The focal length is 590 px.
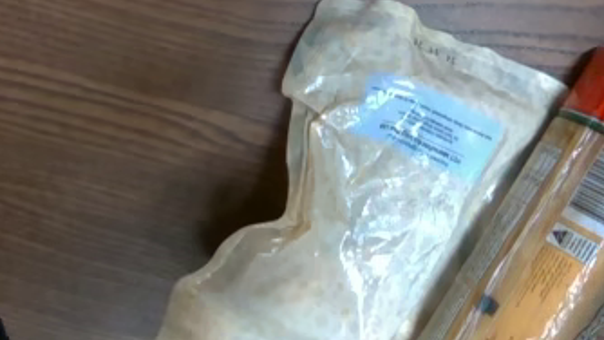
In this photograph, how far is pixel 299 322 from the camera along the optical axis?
0.29 metres

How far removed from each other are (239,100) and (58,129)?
0.10 metres

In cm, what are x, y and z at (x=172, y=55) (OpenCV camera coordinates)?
(-6.9, -6.2, 31.3)

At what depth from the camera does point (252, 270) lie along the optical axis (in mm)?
285

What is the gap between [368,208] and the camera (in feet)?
0.95

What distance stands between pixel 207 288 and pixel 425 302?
4.64 inches

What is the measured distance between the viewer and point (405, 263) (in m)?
0.30

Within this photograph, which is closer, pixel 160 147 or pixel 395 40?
pixel 395 40

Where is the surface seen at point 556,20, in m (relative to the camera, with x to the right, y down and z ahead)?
(0.137, -0.081, 0.311)

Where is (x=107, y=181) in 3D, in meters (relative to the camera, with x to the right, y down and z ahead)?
(-0.107, 0.006, 0.324)

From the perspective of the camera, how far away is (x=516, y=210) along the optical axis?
0.991 feet

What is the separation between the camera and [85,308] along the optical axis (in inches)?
13.22

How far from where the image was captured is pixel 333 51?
29.4 cm

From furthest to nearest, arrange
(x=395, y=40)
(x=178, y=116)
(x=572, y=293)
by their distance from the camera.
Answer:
(x=178, y=116) > (x=395, y=40) > (x=572, y=293)

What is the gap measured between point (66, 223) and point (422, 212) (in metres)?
0.19

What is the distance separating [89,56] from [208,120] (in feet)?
0.24

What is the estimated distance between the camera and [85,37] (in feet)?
1.02

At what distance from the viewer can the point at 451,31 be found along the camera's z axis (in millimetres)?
313

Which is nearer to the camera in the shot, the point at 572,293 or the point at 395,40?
the point at 572,293

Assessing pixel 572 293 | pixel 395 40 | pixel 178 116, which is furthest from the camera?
pixel 178 116

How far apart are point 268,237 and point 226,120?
7.3cm

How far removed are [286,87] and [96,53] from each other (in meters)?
0.11

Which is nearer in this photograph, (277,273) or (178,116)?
(277,273)
